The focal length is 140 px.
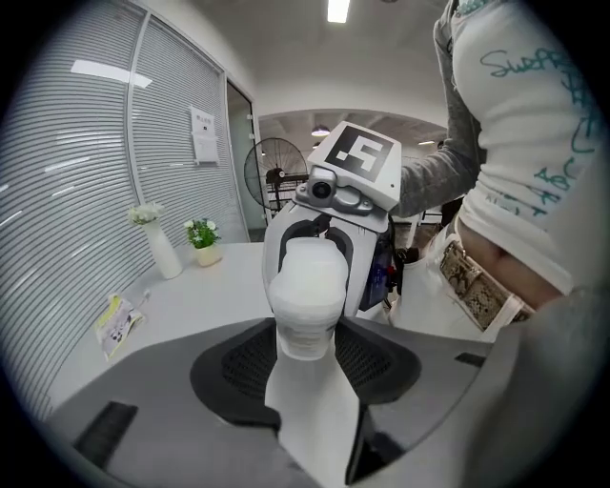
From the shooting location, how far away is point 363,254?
0.128m

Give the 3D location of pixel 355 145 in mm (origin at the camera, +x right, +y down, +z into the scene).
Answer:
(48, -97, 118)

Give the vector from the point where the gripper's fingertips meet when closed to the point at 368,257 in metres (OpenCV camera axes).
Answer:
(0.050, -0.041, 0.016)

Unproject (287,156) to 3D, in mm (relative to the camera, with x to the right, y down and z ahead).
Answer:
(-224, -1062, 1559)

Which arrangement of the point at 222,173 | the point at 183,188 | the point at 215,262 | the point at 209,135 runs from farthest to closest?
the point at 222,173
the point at 209,135
the point at 183,188
the point at 215,262

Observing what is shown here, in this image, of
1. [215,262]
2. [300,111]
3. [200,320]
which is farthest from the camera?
[300,111]

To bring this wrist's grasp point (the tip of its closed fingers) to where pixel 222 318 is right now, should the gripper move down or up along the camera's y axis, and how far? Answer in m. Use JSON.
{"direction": "down", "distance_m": 0.134}

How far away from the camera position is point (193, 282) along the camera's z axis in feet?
1.423

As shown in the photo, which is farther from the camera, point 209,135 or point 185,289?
point 209,135

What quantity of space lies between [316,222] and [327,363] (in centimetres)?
25.0

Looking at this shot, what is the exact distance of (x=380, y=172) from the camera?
11.4 centimetres

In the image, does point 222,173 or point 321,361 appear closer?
point 321,361

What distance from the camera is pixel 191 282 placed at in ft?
1.421

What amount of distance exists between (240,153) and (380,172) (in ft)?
8.970

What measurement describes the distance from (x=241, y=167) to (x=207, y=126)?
133.2cm

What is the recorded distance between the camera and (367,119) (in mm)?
2763

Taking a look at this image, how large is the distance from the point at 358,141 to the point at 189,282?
2.061ft

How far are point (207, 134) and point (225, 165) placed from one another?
396mm

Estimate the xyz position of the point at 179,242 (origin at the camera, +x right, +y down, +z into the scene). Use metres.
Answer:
(-0.866, -0.014, 0.793)

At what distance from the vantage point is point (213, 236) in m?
0.511

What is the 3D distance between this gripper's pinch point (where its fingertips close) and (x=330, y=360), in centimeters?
19.7

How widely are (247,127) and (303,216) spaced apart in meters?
2.828

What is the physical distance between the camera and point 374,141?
116 millimetres

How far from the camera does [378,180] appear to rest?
11.4cm

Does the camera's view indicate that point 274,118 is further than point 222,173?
Yes

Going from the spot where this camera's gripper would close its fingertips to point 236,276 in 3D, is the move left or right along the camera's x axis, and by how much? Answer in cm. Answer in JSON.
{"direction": "left", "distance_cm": 24.5}

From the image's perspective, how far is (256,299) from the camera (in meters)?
0.364
